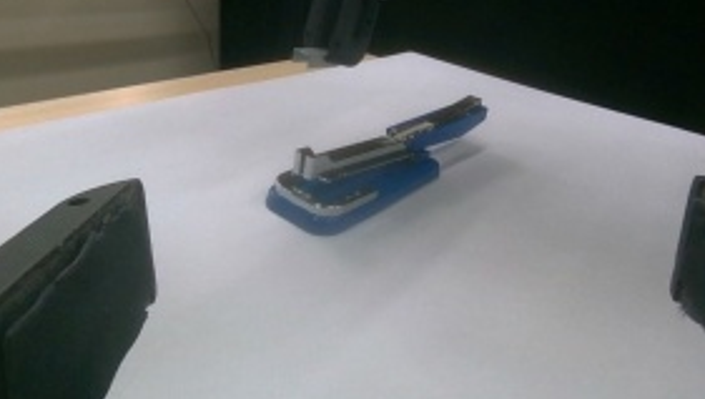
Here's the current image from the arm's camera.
> Depth comparison between the point at 548,33 and the point at 68,33: which is farther?
Looks like the point at 68,33.
> Need to know the nearer one: the point at 518,116 or the point at 415,277.
The point at 415,277 sits closer.
> Depth difference? the point at 56,3 vs. the point at 580,327.
Approximately 128.9 centimeters.
> Give me the depth of the point at 322,161.
Roughly 32.7 centimeters from the viewpoint.
> Measure the straight-line distance from the point at 548,33 to the point at 56,3.
It comes to 141.9 centimeters.
